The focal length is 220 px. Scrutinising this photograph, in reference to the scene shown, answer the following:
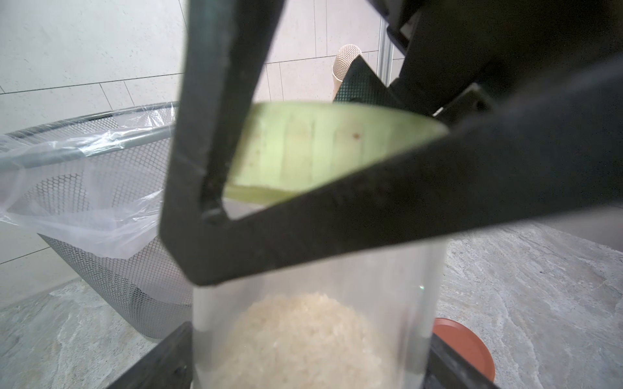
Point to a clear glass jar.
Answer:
(313,286)

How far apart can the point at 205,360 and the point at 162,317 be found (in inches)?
13.82

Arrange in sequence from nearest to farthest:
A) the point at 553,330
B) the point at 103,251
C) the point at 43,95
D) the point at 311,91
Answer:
1. the point at 103,251
2. the point at 553,330
3. the point at 43,95
4. the point at 311,91

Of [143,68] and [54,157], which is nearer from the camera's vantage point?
[54,157]

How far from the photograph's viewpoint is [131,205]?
0.20m

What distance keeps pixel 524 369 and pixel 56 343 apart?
65.9 centimetres

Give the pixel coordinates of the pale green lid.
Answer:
(320, 148)

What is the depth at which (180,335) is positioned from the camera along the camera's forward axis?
0.08m

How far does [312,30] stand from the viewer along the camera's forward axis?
1.842ft

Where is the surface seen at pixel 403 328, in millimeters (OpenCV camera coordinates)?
(36, 41, 76)

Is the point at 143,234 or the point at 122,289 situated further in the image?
the point at 122,289

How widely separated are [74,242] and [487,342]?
47.9cm

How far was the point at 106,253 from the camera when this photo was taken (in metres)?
0.20

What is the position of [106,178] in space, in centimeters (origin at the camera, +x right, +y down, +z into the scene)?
(-16.7, -2.1, 18.5)

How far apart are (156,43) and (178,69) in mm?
50

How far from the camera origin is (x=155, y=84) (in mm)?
443

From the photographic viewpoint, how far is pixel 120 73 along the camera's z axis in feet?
1.35

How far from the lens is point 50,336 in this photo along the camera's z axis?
346mm

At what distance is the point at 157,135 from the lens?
19.7 cm
